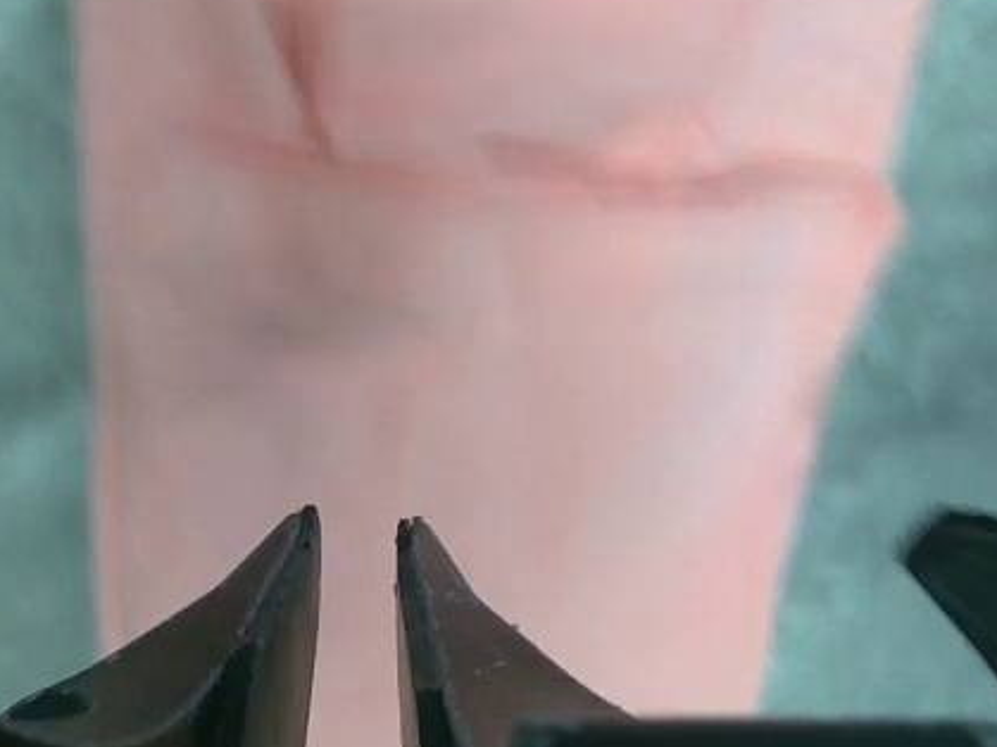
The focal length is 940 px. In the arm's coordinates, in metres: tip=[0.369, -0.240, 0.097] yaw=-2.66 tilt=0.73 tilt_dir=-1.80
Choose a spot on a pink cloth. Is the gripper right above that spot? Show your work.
Pink cloth: at (488, 153)
Going straight down, the gripper lands at: (195, 395)
Error right in the image ≈ 0.077 m
Error up in the image ≈ 0.052 m
Image right, in the arm's axes = (cos(yaw), sin(yaw)) = (cos(-2.66), sin(-2.66)) = (-0.886, -0.463)
Image up, in the arm's axes = (-sin(yaw), cos(yaw)) = (0.463, -0.886)
Move = error right × image right + error up × image up = 0.077 × (-0.886, -0.463) + 0.052 × (0.463, -0.886) = (-0.044, -0.082) m
Goal = tip + move = (0.369, -0.240) + (-0.044, -0.082) = (0.325, -0.322) m
Distance to move = √((-0.044)² + (-0.082)²) = 0.093 m
Lined up (within 0.02 m)? 0.093 ≥ 0.02, so no
